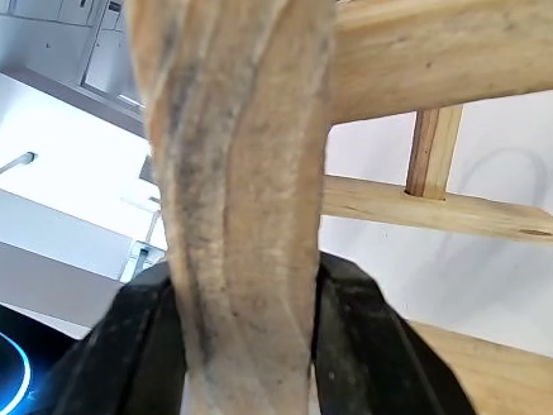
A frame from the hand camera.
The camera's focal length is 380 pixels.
Where in the image can you see any crossbars? Answer: (x=444, y=208)
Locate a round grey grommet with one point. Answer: There isn't a round grey grommet in this view.
distance from camera to the point at (x=441, y=222)? Use cm. Answer: Around 22.4 centimeters
